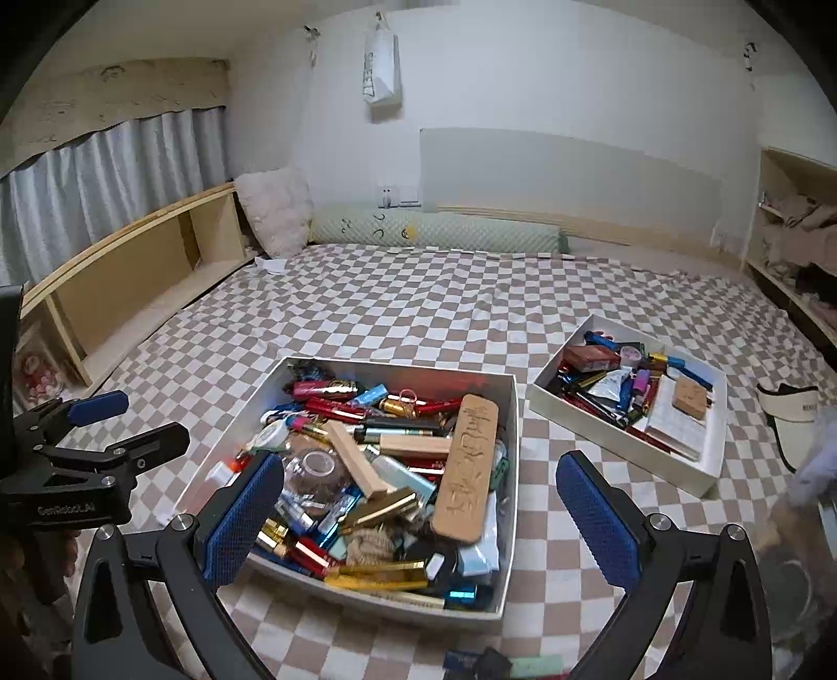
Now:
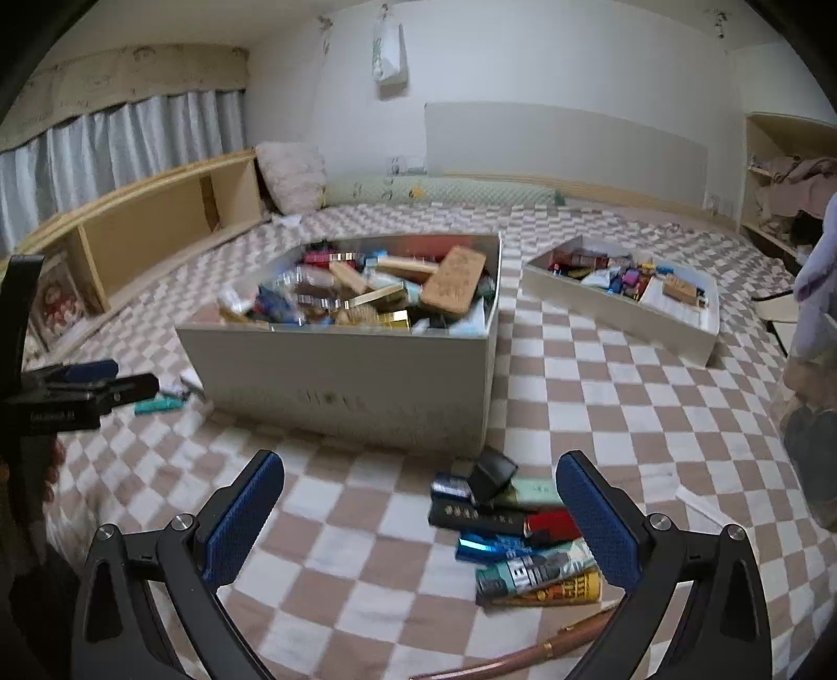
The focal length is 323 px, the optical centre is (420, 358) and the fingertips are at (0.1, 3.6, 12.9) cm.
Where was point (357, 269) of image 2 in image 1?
[356, 438]
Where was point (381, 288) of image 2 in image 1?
[388, 493]
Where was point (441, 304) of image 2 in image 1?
[456, 537]
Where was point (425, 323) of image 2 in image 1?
[439, 561]
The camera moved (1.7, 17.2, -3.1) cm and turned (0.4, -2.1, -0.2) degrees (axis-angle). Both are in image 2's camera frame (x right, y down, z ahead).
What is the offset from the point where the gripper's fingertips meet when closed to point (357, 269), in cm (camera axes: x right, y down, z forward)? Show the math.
Same point in image 1: (356, 438)
Lens distortion: small
Corrected for the turn = (356, 438) rotated by (-0.4, 2.1, 0.2) degrees = (368, 440)
Shift in y = 440 - 269 = 171 px
Pixels from centre = 440 - 358 = 82 px
Depth = (focal length * move down - pixels from centre * move ahead) / shift = (323 * 17.2 - 82 * (-3.1)) / 171 = (5555.6 - (-254.2)) / 171 = 5809.8 / 171 = 34.0 cm
Right of the camera ~ -7.0 cm
Down from the camera ~ -9.8 cm
Offset = (right, down, depth) - fingertips = (-7.0, -9.8, 34.0) - (0.1, 3.6, 12.9) = (-7.1, -13.4, 21.1) cm
Would closing now pinch that exact spot? no
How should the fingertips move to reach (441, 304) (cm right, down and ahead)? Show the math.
Same point in image 1: (456, 537)
Lens distortion: too large to triangulate
Depth ~ 24.1 cm
Right of the camera = (x - centre x) * depth / focal length = (441 - 420) * 24.1 / 323 = 1.6 cm
Down from the camera = (y - centre y) * depth / focal length = (304 - 358) * 24.1 / 323 = -4.0 cm
Offset = (right, down, depth) - fingertips = (1.6, -4.0, 24.1) - (0.1, 3.6, 12.9) = (1.5, -7.6, 11.2) cm
Would closing now pinch that exact spot? no
